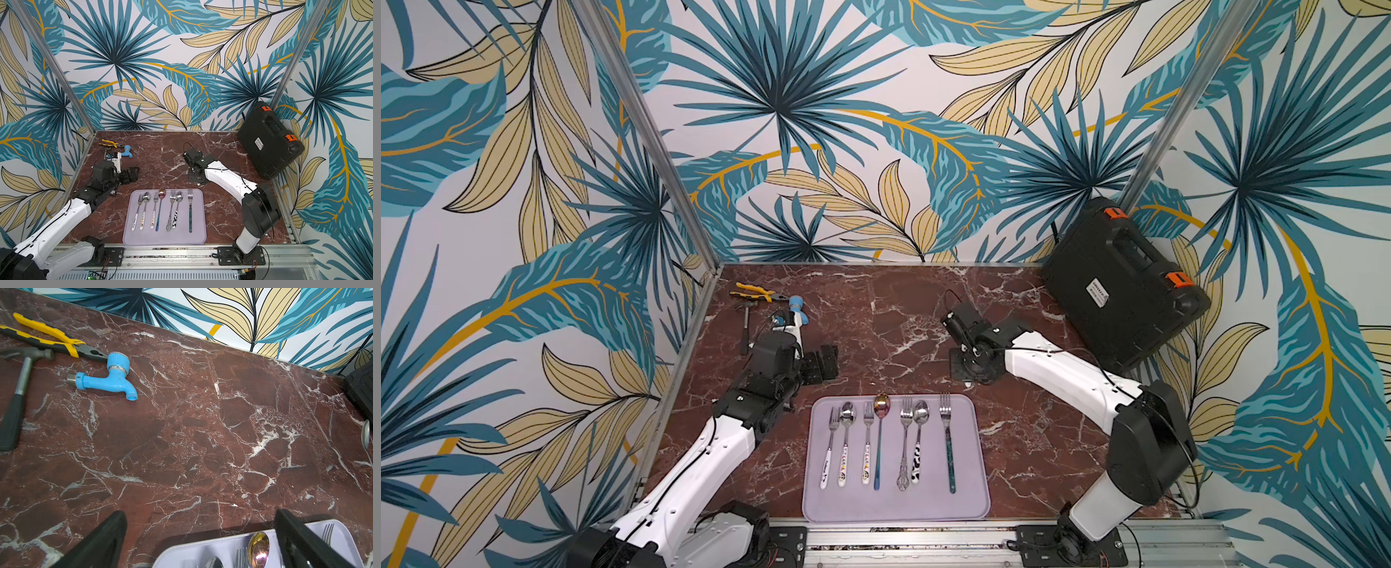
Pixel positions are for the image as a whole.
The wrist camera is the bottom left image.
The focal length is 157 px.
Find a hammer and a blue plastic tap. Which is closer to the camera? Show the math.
Hammer: pixel (16, 396), depth ~ 23.2 cm
Blue plastic tap: pixel (108, 381), depth ~ 27.6 cm
Compare the depths: 23.2 < 27.6
Closer to the camera: hammer
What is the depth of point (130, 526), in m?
0.218
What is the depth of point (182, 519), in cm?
24.1
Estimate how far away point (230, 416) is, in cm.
35.9
